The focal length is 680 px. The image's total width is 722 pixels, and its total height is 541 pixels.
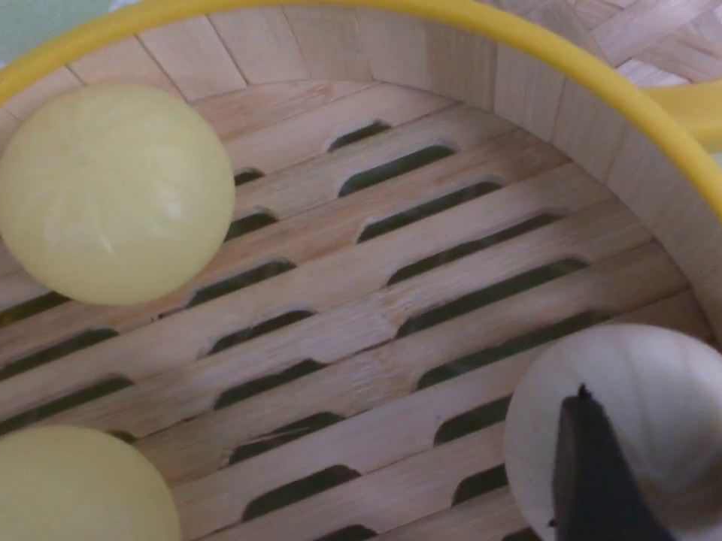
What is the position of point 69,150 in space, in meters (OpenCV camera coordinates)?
(-0.069, -0.028, 0.166)

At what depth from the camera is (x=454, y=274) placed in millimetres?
178

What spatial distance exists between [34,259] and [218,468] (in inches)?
2.65

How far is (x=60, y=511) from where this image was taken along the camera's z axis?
5.70 inches

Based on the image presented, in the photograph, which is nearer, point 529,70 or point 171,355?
point 529,70

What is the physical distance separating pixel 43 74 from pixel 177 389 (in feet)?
0.278

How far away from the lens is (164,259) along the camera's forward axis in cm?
17.0

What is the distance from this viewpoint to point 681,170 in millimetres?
137

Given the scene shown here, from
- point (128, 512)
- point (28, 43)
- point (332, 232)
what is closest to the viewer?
point (128, 512)

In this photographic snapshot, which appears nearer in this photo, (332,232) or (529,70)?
(529,70)

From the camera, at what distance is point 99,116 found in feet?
0.550

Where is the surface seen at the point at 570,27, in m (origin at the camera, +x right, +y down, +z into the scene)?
(0.062, -0.073, 0.202)

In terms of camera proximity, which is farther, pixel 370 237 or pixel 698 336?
pixel 370 237

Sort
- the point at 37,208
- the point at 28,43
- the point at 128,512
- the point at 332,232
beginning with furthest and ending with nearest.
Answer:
1. the point at 28,43
2. the point at 332,232
3. the point at 37,208
4. the point at 128,512

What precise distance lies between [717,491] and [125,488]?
0.387ft

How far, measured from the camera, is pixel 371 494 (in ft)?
0.541

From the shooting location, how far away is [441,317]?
176 mm

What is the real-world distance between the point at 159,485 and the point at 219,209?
0.066m

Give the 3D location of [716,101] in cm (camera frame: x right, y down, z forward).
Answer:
(9.9, -4.7, 18.7)

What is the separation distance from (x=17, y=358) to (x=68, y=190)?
0.056 meters

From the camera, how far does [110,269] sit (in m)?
0.170

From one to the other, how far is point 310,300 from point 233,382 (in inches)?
1.16

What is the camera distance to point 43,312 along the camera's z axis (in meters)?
0.195
